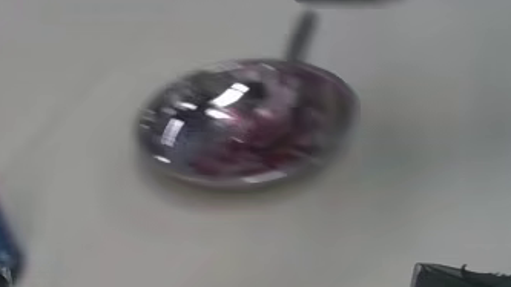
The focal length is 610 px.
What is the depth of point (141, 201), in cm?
38.6
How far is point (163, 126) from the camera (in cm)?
41.1
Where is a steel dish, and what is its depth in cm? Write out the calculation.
Location: (246, 123)
Endpoints: (137, 132), (355, 116)
Size in the image = √((355 − 137)² + (132 − 116)²) = 219 px
Physical size ≈ 13.7 cm
Depth = focal length × physical size ÷ size in the image = 610 × 13.7 ÷ 219 = 38.2 cm
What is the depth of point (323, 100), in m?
0.387
